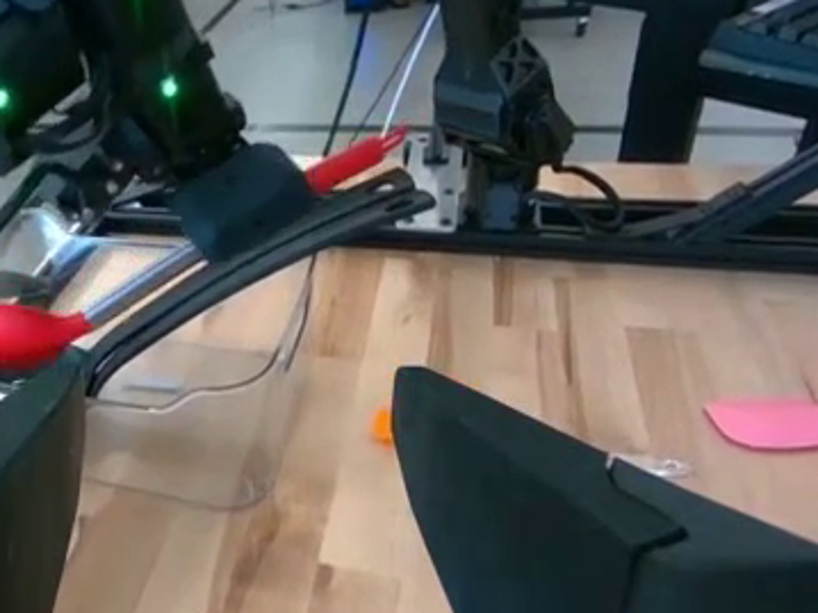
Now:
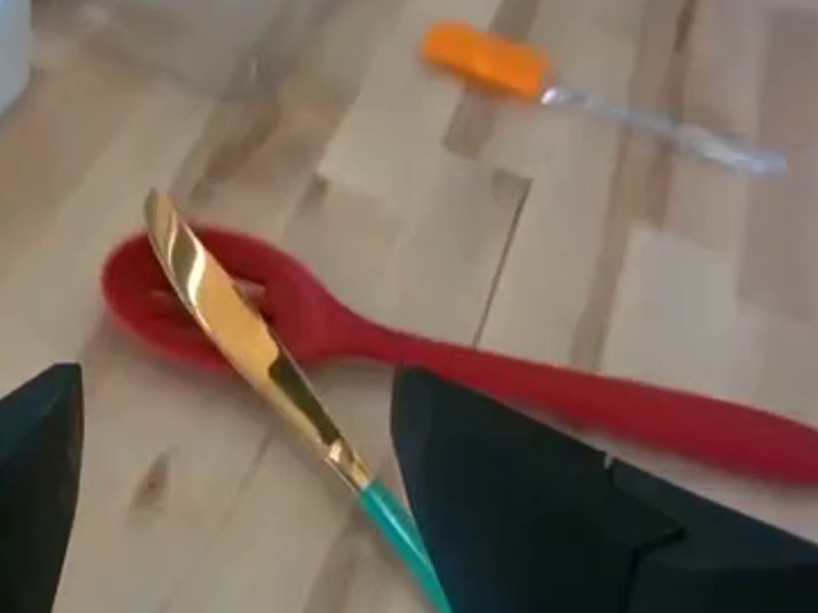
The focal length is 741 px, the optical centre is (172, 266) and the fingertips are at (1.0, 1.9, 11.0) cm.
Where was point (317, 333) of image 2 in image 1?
out of view
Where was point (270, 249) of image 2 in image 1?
out of view
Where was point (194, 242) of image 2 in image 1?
out of view
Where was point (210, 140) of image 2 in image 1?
[230, 553]
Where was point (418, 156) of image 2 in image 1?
[395, 528]
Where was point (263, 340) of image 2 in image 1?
out of view
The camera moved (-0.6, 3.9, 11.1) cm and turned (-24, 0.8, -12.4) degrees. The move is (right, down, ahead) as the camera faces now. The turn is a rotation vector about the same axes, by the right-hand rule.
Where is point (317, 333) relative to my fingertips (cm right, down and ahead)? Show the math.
Match in image 1: out of view, so can't triangulate
Estimated depth: about 26.5 cm
Right of the camera = (x - centre x) * depth / focal length = (317 - 172) * 26.5 / 741 = 5.2 cm
Down from the camera = (y - centre y) * depth / focal length = (333 - 266) * 26.5 / 741 = 2.4 cm
From the fingertips = (right, down, depth) - fingertips = (5.2, 2.4, 26.5) - (1.0, 1.9, 11.0) = (4.2, 0.5, 15.5) cm
Between the fingers? no
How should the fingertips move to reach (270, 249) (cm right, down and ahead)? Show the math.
Match in image 1: out of view, so can't triangulate
Estimated depth: about 28.1 cm
Right of the camera = (x - centre x) * depth / focal length = (270 - 172) * 28.1 / 741 = 3.7 cm
Down from the camera = (y - centre y) * depth / focal length = (249 - 266) * 28.1 / 741 = -0.6 cm
From the fingertips = (right, down, depth) - fingertips = (3.7, -0.6, 28.1) - (1.0, 1.9, 11.0) = (2.7, -2.5, 17.1) cm
Between the fingers? no
